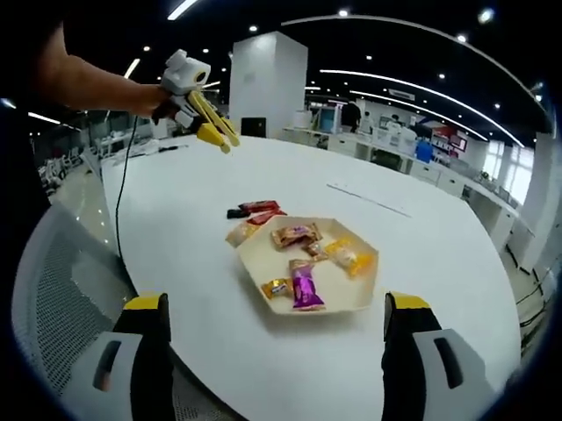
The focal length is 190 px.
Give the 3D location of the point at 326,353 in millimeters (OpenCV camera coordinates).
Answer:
(53, 156, 159)

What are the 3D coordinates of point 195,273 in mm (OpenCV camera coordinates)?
(-126, 89, 250)

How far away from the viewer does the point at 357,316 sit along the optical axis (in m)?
0.202

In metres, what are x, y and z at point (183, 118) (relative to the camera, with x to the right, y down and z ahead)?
(-0.161, -0.162, 0.255)

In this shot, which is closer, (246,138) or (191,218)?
(191,218)

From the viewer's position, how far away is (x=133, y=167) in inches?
28.15

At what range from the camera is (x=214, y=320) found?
0.188 meters

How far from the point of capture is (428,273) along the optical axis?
26.0cm

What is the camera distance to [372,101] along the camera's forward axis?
4782 millimetres

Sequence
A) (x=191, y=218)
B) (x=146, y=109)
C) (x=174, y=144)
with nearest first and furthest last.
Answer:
(x=146, y=109) < (x=191, y=218) < (x=174, y=144)

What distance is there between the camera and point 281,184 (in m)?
0.569

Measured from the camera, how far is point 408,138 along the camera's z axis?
1.780 metres

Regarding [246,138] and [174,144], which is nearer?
[174,144]

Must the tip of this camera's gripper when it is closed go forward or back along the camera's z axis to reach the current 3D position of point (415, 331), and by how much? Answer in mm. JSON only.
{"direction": "back", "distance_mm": 75}

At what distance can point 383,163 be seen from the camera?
2785mm

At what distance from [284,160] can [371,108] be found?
20.058ft

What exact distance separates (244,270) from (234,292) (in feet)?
0.143

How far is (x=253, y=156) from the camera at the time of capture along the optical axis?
2.880ft

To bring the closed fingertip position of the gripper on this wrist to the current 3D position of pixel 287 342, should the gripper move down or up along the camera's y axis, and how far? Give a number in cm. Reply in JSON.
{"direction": "down", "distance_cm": 8.9}

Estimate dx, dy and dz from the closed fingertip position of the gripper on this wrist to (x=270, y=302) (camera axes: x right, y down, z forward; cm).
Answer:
(-2.1, 5.3, 8.3)

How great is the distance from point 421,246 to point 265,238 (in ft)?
1.173

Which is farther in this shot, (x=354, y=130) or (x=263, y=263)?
(x=354, y=130)

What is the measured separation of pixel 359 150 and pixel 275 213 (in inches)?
96.67

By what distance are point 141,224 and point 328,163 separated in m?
0.808

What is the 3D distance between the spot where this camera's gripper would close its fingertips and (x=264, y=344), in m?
0.103

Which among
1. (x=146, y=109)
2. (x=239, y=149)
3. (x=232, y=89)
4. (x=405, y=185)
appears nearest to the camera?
(x=146, y=109)

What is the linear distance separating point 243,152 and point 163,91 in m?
0.721
